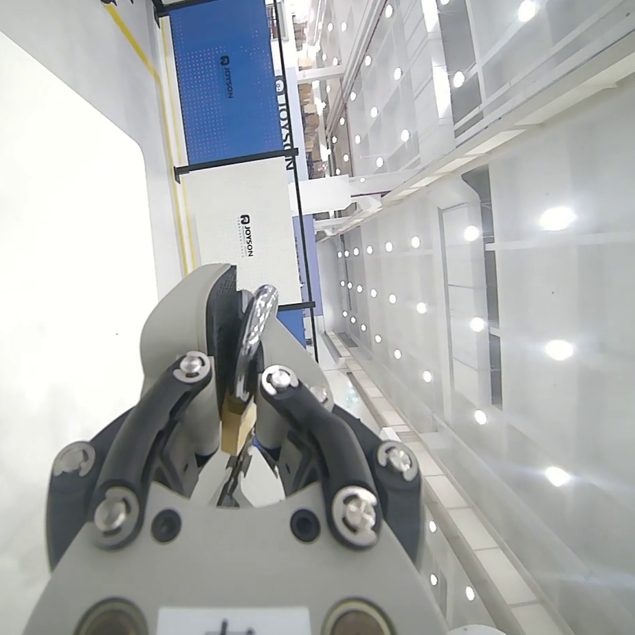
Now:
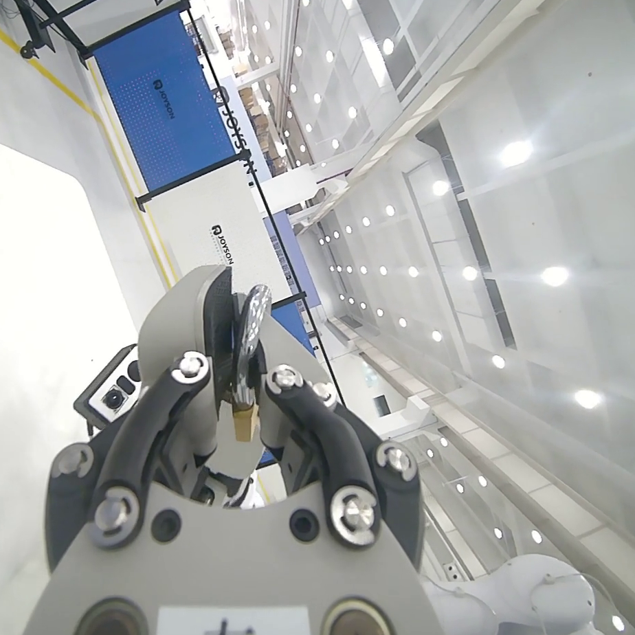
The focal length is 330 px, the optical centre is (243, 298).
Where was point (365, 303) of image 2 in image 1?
[366, 325]
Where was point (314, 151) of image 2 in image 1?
[356, 164]
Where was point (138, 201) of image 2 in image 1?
[176, 171]
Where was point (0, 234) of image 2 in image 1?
[71, 189]
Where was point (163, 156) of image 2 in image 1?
[212, 133]
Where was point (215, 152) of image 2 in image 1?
[263, 142]
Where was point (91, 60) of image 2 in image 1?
[165, 20]
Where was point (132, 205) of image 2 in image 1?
[170, 174]
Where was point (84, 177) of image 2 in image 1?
[130, 134]
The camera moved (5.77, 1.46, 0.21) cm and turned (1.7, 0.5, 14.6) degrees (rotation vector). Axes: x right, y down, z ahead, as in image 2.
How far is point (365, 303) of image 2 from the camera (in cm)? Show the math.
Match in image 1: (366, 325)
Lens distortion: small
Without the rotation = (366, 325) rotated by (-1.7, -0.5, -14.6) degrees = (367, 303)
Shift in x = 367 - 365 = 2 px, too small to triangulate
Depth: about 770.2 cm
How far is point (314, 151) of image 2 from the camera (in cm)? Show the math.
Match in image 1: (356, 164)
Lens distortion: small
Without the rotation = (356, 164) rotated by (-1.7, -0.5, -14.6) degrees = (316, 152)
Shift in x = 316 - 314 = 2 px, too small to triangulate
Depth: about 698.2 cm
